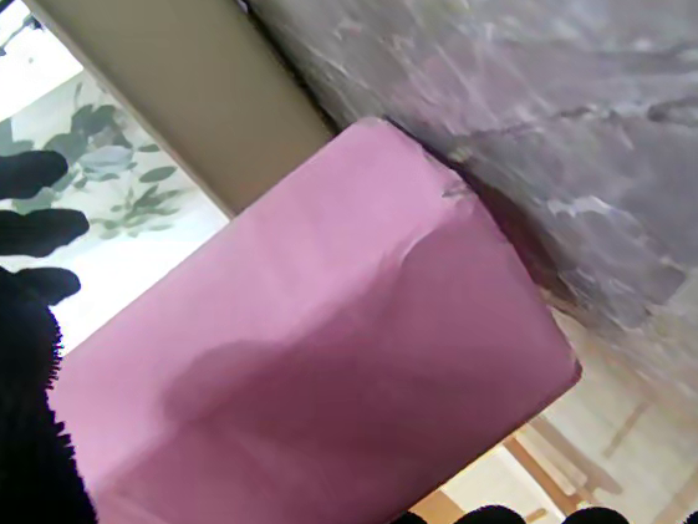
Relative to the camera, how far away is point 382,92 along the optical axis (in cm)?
14.9

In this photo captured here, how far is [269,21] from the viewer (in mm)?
194

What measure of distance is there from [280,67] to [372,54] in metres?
0.081

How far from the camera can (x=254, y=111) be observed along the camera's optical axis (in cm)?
20.5

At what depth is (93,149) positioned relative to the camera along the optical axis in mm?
1067

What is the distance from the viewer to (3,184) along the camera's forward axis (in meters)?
0.321

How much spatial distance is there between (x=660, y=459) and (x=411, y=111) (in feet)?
0.390

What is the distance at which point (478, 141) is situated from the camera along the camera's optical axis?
11.9cm

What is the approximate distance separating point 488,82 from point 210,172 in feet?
0.379

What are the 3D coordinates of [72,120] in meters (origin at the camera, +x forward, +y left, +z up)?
(1.096, 0.426, 0.217)

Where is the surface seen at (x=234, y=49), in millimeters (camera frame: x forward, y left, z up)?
(201, 32, 60)

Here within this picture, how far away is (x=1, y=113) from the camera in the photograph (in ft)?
3.770

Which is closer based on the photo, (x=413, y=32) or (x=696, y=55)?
(x=696, y=55)

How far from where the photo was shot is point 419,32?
105 millimetres

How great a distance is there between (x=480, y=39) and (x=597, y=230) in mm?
34

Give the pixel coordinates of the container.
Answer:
(311,362)
